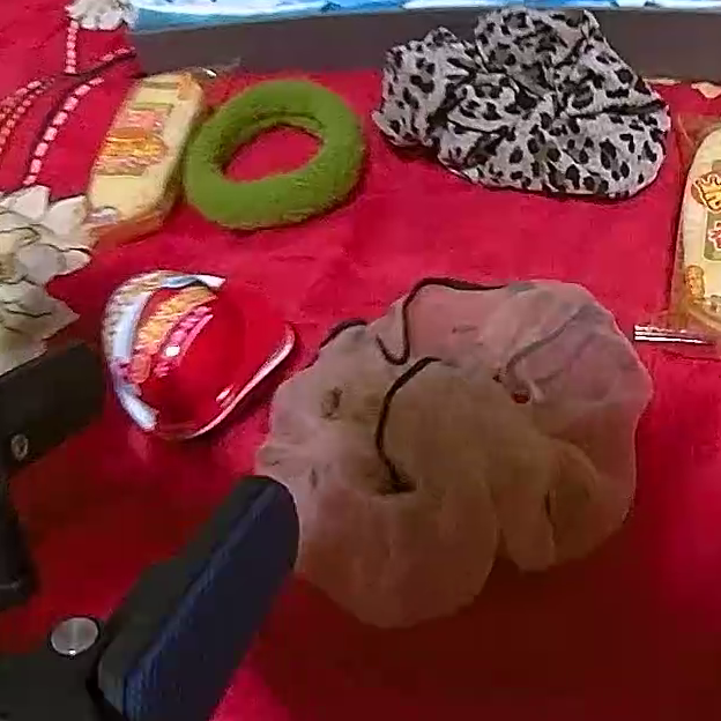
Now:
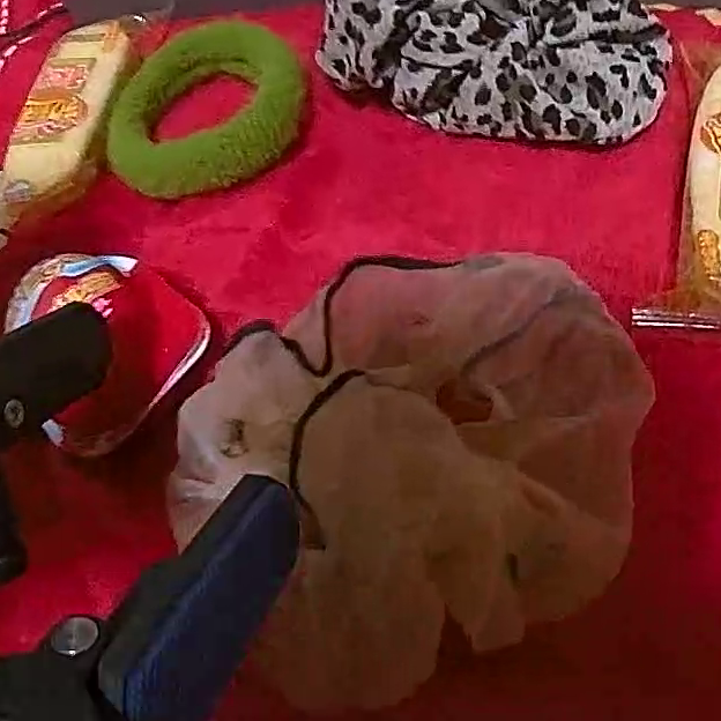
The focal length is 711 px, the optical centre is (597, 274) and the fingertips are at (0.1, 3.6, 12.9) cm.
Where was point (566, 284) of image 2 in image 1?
[586, 304]
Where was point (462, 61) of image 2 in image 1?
[500, 127]
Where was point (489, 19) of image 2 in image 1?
[522, 92]
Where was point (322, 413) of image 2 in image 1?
[405, 388]
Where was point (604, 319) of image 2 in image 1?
[615, 331]
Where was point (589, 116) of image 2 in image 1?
[602, 174]
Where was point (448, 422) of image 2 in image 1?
[505, 395]
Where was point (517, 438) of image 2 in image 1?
[549, 418]
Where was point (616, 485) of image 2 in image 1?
[624, 456]
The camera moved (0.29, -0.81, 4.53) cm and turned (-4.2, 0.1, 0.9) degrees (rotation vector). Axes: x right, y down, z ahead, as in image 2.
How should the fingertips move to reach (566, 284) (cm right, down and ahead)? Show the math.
Same point in image 1: (586, 304)
Lens distortion: small
Corrected for the turn = (586, 304) rotated by (4.2, -0.1, -0.9) degrees = (585, 252)
Parallax in y = 252 - 284 = -32 px
Pixels from centre = 252 - 274 = -22 px
Depth = (focal length * move down - pixels from centre * move ahead) / parallax = (711 * (-0.81) - (-22) * 4.53) / (-32) = (-575.91 - (-99.66)) / (-32) = -476.25 / (-32) = 14.9 cm
Right of the camera = (x - centre x) * depth / focal length = (566 - 597) * 14.9 / 711 = -0.6 cm
Down from the camera = (y - centre y) * depth / focal length = (284 - 274) * 14.9 / 711 = 0.2 cm
From the fingertips = (right, down, depth) - fingertips = (-0.6, 0.2, 14.9) - (0.1, 3.6, 12.9) = (-0.7, -3.4, 2.0) cm
If I closed now, would that point be between the fingertips? no
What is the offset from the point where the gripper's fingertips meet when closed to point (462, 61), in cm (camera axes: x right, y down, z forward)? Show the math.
Same point in image 1: (500, 127)
Lens distortion: too large to triangulate
Depth ~ 19.1 cm
Right of the camera ~ -3.8 cm
Down from the camera ~ -6.0 cm
From the fingertips = (right, down, depth) - fingertips = (-3.8, -6.0, 19.1) - (0.1, 3.6, 12.9) = (-3.9, -9.6, 6.2) cm
If I closed now, would that point be between the fingertips? no
